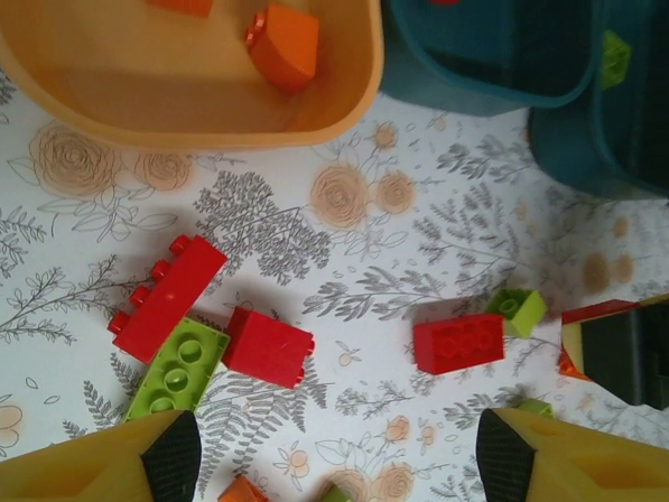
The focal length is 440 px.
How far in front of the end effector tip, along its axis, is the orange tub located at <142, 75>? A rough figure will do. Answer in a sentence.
That'd be 178 mm.
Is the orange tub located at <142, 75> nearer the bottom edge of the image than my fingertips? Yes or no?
No.
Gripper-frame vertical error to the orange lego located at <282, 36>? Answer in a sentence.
In the gripper frame, the vertical correction needed to align with the orange lego located at <282, 36> is 83 mm up.
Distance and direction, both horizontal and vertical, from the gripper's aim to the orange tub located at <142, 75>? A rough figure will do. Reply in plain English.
100 mm to the left and 64 mm up in the end effector's frame.
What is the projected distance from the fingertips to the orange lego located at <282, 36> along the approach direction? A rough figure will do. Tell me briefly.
Approximately 188 mm.
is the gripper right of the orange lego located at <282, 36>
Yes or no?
yes
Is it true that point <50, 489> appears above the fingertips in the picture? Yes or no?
No.
